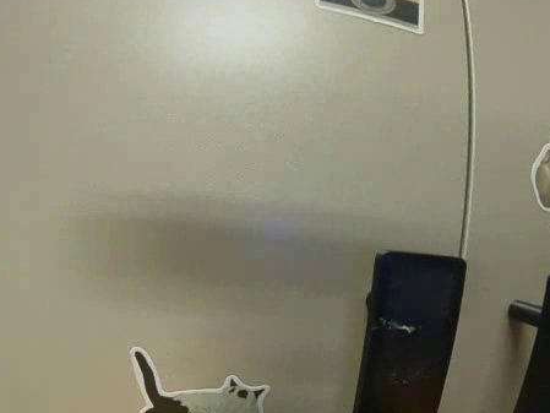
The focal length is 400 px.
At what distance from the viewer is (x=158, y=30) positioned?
5.61 inches

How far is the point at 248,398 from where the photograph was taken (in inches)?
5.25

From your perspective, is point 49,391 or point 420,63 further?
point 420,63

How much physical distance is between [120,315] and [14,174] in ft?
0.255

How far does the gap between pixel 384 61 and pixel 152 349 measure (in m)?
0.160

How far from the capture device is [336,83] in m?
0.148

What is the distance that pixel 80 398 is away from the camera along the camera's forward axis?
12.7 cm

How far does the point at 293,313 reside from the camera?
138 mm

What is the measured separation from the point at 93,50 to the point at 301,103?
0.090 metres

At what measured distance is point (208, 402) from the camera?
13.2 cm

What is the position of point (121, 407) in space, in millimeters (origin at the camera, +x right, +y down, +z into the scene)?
(-63, 87, 128)

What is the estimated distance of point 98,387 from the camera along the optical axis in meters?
0.128

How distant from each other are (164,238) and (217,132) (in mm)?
47

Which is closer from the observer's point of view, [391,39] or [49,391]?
[49,391]

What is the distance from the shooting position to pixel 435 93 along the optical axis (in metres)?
0.154

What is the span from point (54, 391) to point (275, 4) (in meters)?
0.204

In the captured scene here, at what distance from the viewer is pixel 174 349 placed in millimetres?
132

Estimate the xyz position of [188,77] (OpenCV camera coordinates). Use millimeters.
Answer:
(-33, -57, 142)

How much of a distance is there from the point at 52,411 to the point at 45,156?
118mm

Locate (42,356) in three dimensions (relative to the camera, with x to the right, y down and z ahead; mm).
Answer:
(-95, 62, 127)
